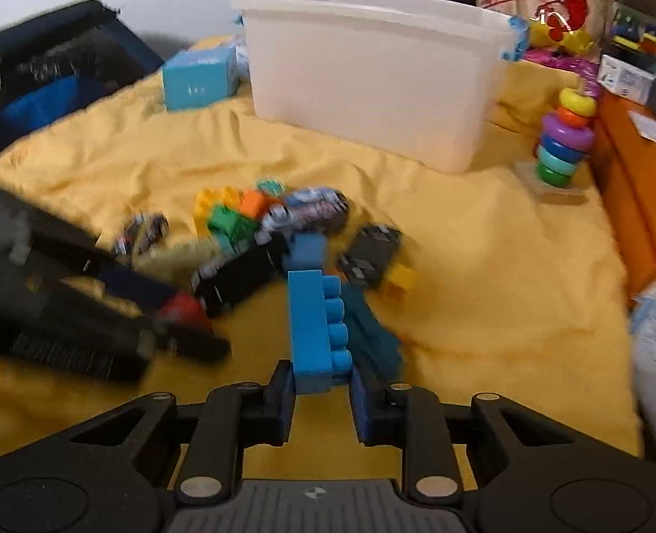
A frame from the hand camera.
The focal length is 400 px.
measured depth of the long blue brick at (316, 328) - 0.140 meters
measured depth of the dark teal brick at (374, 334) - 0.197 meters
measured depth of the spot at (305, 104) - 0.383 meters
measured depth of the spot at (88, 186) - 0.314 meters
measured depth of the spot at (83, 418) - 0.163 meters
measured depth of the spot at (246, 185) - 0.315 meters
